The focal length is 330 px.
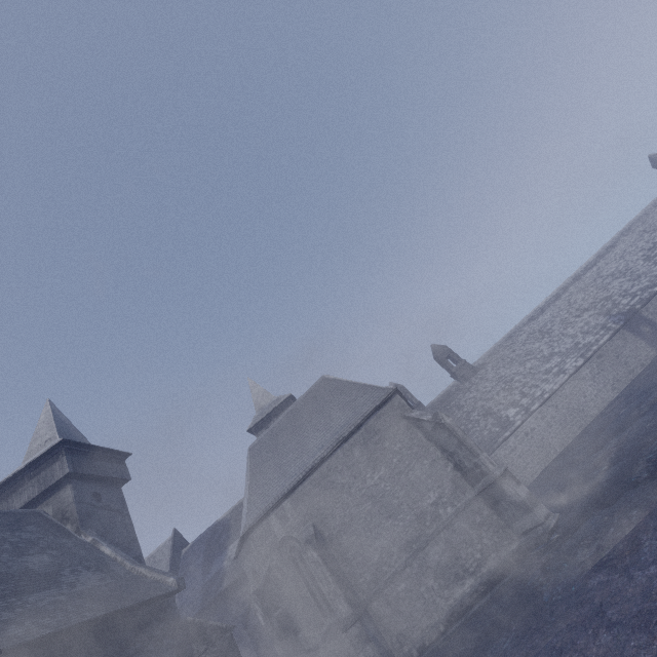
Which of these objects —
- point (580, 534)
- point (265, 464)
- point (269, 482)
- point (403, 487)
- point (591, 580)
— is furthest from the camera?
point (265, 464)

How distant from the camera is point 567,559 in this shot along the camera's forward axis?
9.49m

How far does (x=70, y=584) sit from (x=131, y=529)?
20.0 ft

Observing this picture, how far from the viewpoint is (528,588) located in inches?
391

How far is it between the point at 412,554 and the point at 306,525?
4717mm

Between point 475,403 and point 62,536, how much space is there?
2762cm

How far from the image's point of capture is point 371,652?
37.8ft

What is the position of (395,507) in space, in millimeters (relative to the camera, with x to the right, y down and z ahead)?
(2858, 7613, 13961)

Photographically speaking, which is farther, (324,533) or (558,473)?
(558,473)

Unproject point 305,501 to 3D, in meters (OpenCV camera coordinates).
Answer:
(-1.08, 8.11, 15.40)

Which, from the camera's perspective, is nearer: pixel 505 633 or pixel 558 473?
pixel 505 633

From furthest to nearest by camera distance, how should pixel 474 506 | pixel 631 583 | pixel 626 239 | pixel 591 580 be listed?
pixel 626 239
pixel 474 506
pixel 591 580
pixel 631 583

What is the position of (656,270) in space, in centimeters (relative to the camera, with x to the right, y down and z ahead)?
(2749, -486, 2753)

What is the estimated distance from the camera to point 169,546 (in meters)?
24.2

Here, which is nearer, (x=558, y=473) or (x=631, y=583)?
(x=631, y=583)

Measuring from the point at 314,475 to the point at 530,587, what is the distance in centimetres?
890

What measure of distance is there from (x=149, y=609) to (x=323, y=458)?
8.05 meters

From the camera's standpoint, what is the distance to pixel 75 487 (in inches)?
586

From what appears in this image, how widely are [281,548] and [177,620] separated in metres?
4.94

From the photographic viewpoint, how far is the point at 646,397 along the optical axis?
16.9 meters

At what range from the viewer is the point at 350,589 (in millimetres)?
13234

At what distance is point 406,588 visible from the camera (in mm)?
12727

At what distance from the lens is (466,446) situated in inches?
511
